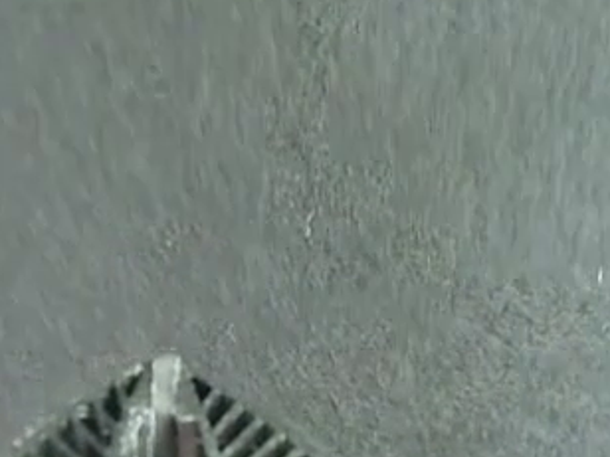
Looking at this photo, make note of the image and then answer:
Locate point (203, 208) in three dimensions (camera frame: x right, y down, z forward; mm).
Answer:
(-21, -4, 184)

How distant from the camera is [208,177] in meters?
0.18

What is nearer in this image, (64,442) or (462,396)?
(64,442)

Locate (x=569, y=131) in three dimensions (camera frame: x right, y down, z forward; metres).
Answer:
(0.052, -0.019, 0.184)

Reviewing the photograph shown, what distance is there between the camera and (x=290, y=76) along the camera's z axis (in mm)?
183

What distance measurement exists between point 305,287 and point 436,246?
28 millimetres

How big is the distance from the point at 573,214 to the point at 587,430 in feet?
0.14

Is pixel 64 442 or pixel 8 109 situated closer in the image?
pixel 64 442

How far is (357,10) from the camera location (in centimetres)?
18.2

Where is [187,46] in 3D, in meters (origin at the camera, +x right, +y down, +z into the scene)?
(-0.024, -0.037, 0.182)

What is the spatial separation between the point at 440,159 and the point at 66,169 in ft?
0.25

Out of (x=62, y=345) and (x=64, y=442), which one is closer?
(x=64, y=442)

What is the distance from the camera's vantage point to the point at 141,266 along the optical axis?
7.28 inches

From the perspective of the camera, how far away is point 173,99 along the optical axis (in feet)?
0.60

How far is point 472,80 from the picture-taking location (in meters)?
0.18

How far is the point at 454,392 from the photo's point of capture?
0.18 metres

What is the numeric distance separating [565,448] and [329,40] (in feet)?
0.31

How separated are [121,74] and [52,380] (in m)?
0.07

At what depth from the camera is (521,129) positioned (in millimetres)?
184

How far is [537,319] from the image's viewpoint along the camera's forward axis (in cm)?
18.6
